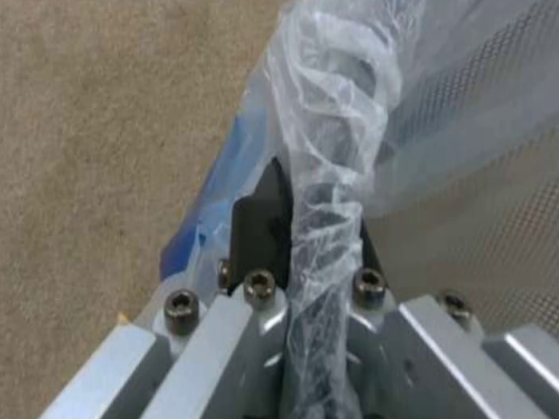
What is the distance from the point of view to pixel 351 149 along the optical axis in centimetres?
12.0

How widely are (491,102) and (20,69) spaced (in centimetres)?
42.3

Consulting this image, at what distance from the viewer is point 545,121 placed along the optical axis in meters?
0.200

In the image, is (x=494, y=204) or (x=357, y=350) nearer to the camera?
(x=357, y=350)

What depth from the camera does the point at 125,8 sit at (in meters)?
0.432

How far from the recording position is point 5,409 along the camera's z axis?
12.00 inches

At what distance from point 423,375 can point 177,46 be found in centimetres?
40.7

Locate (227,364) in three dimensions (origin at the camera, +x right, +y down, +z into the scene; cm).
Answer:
(-1.0, 2.3, 7.8)

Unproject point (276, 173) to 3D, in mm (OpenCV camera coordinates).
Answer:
(-1, -9, 132)

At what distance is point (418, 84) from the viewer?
0.589ft

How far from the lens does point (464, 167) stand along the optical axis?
222 mm

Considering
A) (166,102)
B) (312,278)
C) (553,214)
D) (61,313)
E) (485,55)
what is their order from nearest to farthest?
(312,278) → (485,55) → (553,214) → (61,313) → (166,102)

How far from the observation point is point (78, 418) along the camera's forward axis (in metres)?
0.068

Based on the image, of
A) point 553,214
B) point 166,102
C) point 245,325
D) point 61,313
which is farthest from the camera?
point 166,102

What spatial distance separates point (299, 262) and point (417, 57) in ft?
0.282

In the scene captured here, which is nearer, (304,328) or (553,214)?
(304,328)

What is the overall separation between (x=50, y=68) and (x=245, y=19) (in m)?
0.215

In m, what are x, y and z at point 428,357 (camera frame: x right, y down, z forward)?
(0.030, 0.022, 0.081)

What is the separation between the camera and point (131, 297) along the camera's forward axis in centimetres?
34.6

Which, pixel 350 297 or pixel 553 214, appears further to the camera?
pixel 553 214

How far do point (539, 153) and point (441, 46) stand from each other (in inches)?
3.20

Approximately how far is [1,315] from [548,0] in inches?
15.88

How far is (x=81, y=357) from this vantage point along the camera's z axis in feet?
1.067
